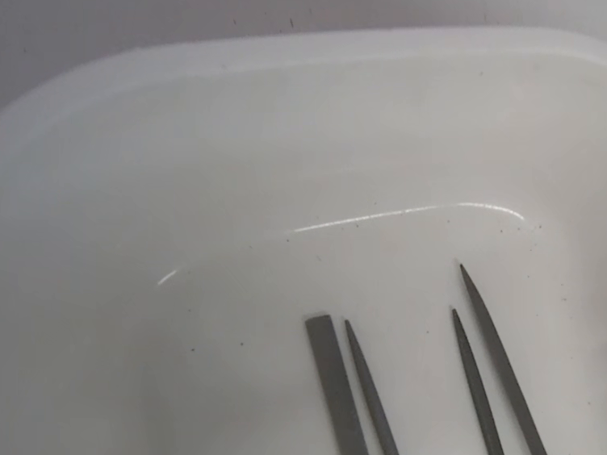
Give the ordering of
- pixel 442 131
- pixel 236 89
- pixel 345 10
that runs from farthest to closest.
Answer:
pixel 345 10, pixel 442 131, pixel 236 89

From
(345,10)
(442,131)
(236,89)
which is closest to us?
(236,89)

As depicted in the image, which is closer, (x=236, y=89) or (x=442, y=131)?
(x=236, y=89)

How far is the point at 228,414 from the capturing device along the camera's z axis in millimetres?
157

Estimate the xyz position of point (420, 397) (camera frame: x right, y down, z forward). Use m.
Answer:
(0.037, 0.050, 0.162)

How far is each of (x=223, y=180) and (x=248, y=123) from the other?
0.023 metres

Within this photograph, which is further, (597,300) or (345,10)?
(345,10)

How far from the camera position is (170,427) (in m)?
0.155

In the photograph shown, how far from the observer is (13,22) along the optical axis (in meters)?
0.182

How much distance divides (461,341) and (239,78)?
98 mm

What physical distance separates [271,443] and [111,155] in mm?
82

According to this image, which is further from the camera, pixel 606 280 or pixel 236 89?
pixel 606 280

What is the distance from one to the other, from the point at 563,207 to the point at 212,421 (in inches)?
4.96

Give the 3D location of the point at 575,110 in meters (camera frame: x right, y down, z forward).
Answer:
(0.074, -0.030, 0.139)

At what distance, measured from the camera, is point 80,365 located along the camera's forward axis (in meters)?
0.155

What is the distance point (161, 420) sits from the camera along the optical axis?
155 millimetres

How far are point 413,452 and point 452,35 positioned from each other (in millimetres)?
111

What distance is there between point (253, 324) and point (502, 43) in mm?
98

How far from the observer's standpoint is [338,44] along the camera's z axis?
4.65 inches

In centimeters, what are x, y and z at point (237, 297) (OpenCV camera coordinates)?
(-1.7, 2.0, 16.5)

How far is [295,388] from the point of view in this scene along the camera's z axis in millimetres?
160

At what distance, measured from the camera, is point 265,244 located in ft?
0.553

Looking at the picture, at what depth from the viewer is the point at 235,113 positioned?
128 mm
